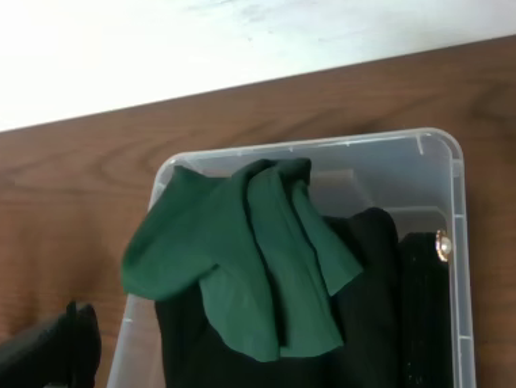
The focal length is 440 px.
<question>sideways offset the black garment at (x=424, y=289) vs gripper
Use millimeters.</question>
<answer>Right: 77 mm.</answer>
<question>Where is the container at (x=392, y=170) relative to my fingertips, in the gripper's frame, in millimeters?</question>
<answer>Right: 70 mm, then down: 89 mm, then forward: 305 mm.</answer>
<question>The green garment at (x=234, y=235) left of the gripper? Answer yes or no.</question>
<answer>Yes.</answer>
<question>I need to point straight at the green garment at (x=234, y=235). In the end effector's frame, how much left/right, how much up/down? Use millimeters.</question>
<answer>Left: 60 mm, then down: 99 mm.</answer>
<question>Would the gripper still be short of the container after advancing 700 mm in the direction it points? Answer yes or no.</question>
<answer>No.</answer>
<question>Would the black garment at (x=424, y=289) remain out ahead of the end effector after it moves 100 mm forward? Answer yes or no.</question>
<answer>Yes.</answer>
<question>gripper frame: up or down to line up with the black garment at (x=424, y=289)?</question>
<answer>Down.</answer>
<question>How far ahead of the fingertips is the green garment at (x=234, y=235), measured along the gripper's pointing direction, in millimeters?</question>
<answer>204 mm.</answer>
